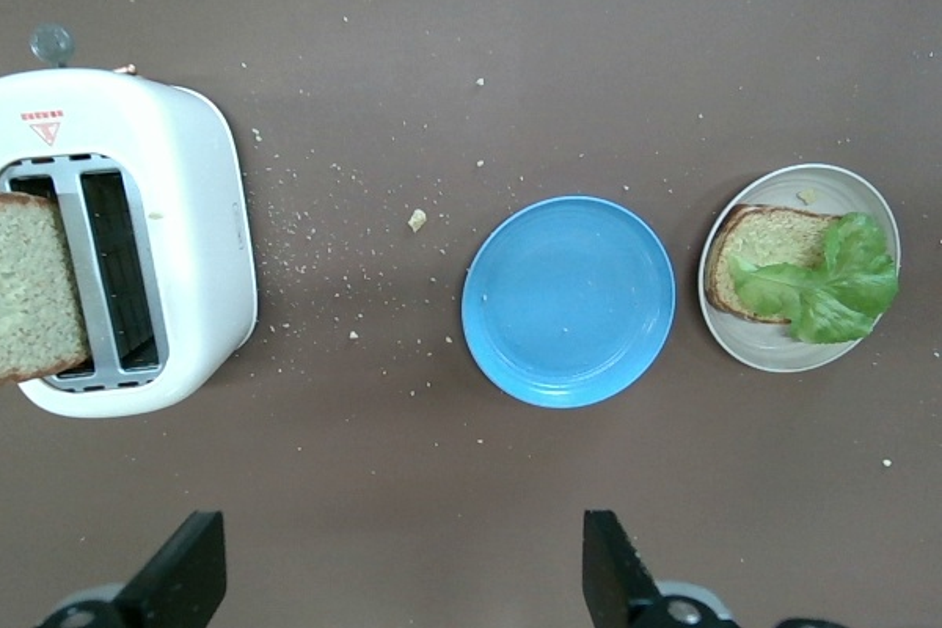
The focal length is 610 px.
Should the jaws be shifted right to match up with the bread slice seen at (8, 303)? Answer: no
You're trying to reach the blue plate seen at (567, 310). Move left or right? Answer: right
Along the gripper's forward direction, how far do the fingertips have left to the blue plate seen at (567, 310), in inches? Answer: 16.2 inches
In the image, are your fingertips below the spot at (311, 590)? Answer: no
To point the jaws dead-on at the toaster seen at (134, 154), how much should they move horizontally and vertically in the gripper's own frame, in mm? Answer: 178 millimetres to the left; 128 millimetres up
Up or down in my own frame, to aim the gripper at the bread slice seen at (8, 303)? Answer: up
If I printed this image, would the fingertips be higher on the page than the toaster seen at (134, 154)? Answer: no
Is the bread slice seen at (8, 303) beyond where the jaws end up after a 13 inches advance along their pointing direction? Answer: no
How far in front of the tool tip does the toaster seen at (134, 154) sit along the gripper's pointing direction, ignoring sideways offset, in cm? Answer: 21.2 centimetres
